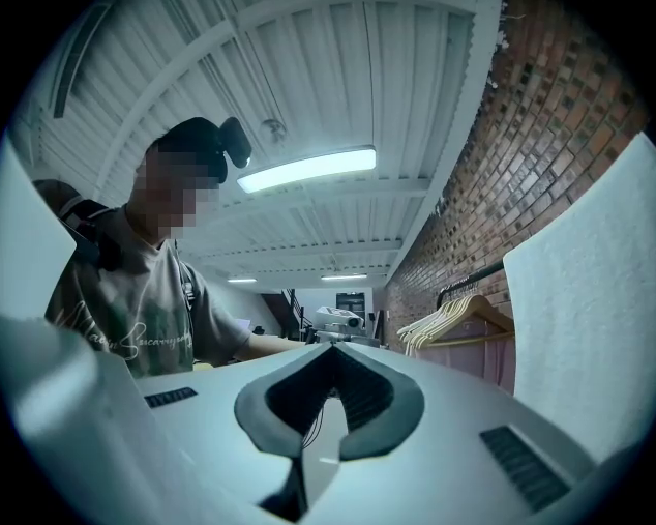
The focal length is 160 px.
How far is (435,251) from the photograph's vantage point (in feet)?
4.578

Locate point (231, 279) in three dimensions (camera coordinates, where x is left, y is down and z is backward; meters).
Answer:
(2.966, 0.500, -4.377)

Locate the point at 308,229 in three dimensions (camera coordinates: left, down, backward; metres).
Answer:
(0.324, -0.560, -2.610)

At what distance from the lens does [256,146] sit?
122.7 cm

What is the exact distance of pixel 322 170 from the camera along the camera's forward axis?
3.591 ft

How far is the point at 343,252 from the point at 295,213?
1270 millimetres

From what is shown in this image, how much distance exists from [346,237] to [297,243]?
978 mm

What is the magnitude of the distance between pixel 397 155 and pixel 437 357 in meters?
1.659

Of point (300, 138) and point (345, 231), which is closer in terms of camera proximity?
point (300, 138)

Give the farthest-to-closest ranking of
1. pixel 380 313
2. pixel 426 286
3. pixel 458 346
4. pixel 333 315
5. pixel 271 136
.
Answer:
pixel 380 313 > pixel 426 286 > pixel 271 136 > pixel 458 346 > pixel 333 315

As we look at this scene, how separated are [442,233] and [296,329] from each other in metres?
7.552

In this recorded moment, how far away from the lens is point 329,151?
3.191 ft

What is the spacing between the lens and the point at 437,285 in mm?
1381

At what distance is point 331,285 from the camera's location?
14.562 ft

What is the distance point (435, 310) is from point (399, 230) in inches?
60.23

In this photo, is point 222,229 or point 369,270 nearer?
point 222,229

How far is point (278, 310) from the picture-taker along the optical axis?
6969mm

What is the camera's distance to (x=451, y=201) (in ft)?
3.313

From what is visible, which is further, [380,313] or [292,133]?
[380,313]

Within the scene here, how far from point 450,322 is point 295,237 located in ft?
9.035

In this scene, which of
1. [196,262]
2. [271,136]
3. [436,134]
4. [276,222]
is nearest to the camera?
[271,136]

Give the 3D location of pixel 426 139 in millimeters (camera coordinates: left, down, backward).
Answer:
(-888, -1126, -1064)

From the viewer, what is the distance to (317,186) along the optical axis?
5.533 ft
